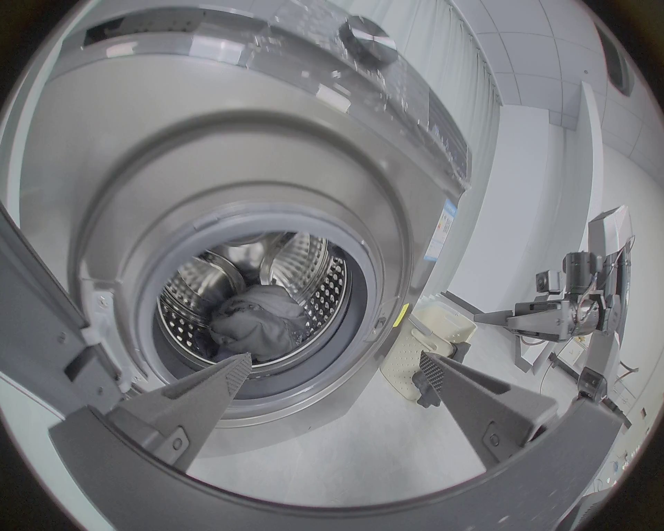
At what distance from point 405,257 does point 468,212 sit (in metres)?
2.047

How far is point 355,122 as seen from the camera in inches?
5.16

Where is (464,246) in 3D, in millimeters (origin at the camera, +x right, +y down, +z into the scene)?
(1697, -227, 1959)

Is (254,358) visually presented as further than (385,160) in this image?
Yes

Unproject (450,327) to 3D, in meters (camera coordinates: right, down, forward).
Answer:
(0.631, 0.336, 0.813)

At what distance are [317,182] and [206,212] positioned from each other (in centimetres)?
9.7

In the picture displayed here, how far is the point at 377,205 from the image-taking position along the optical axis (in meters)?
0.198

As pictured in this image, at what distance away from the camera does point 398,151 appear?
16.7cm

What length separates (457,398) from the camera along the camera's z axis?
0.060m

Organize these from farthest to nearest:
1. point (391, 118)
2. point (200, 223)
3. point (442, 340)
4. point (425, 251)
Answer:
1. point (442, 340)
2. point (425, 251)
3. point (391, 118)
4. point (200, 223)

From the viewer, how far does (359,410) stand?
21.90 inches

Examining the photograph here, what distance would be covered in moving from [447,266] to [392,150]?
2.131 meters

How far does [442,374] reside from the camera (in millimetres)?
75

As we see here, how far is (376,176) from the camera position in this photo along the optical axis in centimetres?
17.5

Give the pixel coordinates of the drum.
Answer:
(304, 263)

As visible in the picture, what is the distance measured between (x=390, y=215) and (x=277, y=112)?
16.5cm

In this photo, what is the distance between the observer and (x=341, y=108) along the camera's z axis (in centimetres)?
11.9

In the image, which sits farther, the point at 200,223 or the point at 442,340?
the point at 442,340
